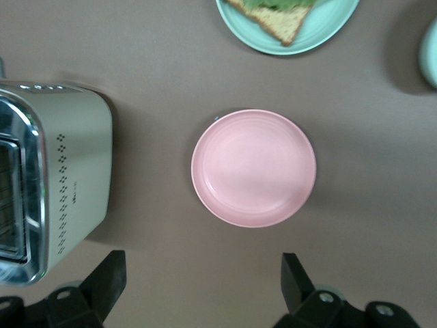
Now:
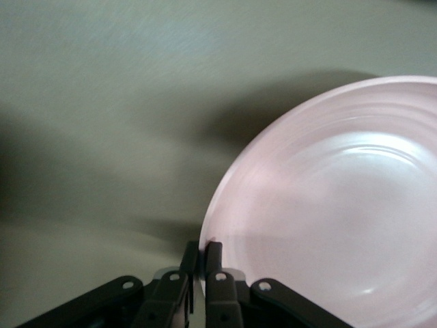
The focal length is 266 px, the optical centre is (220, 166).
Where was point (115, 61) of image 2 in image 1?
[165, 85]
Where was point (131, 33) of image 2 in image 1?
[170, 75]
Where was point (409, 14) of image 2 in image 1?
[265, 61]
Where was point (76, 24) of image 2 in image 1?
[152, 74]
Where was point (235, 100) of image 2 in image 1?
[209, 95]
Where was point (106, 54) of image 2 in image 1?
[162, 83]
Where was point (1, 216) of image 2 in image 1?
[122, 150]
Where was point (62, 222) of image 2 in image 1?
[145, 150]
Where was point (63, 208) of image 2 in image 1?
[146, 144]
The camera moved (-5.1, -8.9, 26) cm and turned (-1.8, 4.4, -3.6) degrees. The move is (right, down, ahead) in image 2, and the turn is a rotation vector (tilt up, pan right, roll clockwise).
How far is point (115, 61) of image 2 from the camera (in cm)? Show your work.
In image 1: (165, 85)
Lens distortion: small
Without the rotation = (165, 85) rotated by (1.8, -4.4, 3.6) degrees = (148, 70)
Shift in x = 148 − 115 = 33 px
Pixels from centre = 148 − 220 = -72 px
Depth = (focal length × move right − pixels from centre × move ahead) ÷ shift = (266 × (-5.1) − (-72) × 26) ÷ 33 = (-1356.6 − (-1872)) ÷ 33 = 515.4 ÷ 33 = 15.6 cm
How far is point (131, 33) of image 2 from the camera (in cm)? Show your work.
In image 1: (170, 75)
Lens distortion: small
Without the rotation = (170, 75) rotated by (1.8, -4.4, 3.6) degrees = (154, 60)
Shift in y = 60 − 33 = 27 px
Pixels from centre = 60 − 166 = -106 px
Depth = (focal length × move down − pixels from centre × move ahead) ÷ shift = (266 × (-8.9) − (-106) × 26) ÷ 27 = (-2367.4 − (-2756)) ÷ 27 = 388.6 ÷ 27 = 14.4 cm
